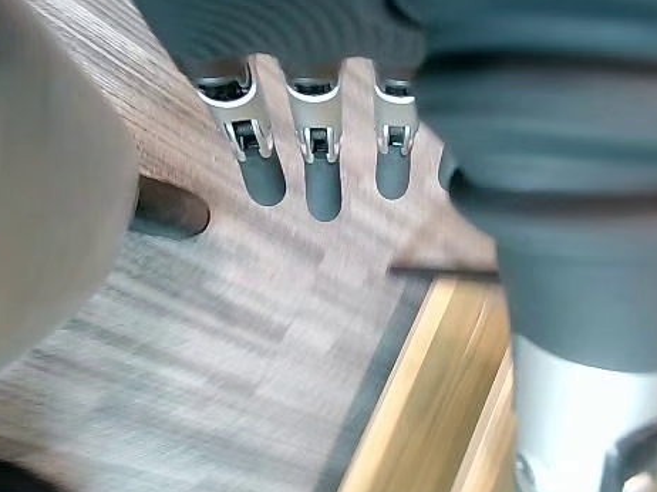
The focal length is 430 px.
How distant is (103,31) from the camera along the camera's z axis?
47.3 centimetres

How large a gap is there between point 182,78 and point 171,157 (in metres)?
0.087

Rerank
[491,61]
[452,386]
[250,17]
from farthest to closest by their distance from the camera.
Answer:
[452,386], [250,17], [491,61]

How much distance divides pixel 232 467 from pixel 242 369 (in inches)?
4.79

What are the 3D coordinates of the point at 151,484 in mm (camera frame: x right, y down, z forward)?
(-202, 275, 500)

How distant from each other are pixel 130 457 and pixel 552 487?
0.544 metres

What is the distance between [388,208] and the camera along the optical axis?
0.603 meters

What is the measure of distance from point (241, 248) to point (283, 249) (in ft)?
0.173

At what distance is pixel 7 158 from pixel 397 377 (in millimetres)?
459

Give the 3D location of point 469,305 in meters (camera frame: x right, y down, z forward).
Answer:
(0.170, 0.070, 0.494)

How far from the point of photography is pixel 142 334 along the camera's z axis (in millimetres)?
500

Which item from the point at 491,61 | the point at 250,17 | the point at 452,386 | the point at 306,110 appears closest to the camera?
the point at 491,61

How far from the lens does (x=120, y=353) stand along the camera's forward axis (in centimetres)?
49.1

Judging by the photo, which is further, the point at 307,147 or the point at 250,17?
the point at 307,147

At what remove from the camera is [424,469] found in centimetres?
45.2

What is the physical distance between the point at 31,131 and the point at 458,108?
0.163 m

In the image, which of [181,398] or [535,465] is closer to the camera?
[535,465]

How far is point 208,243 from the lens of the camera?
1.712 feet

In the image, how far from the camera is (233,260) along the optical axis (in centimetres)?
53.2

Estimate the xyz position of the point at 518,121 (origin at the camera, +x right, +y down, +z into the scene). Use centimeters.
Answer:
(1.9, -1.3, 4.2)

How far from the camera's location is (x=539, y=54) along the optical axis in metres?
0.041

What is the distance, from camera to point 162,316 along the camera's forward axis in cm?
50.7
